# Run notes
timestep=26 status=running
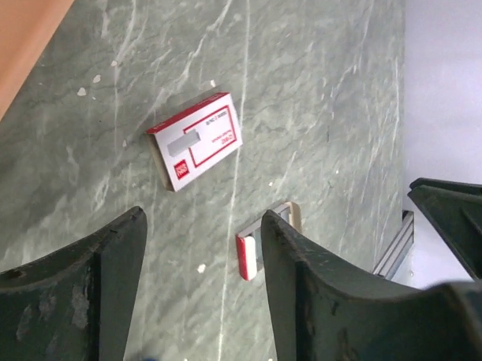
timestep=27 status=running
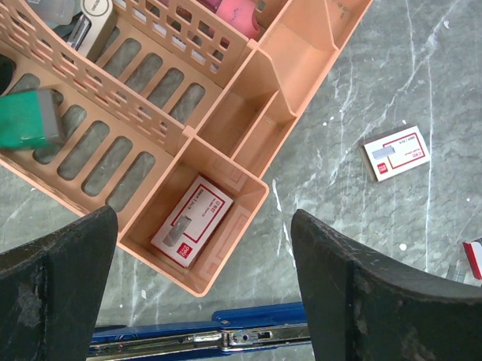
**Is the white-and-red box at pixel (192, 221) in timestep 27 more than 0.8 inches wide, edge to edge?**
yes

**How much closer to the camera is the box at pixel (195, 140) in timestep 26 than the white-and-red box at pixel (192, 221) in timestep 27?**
2.7 inches

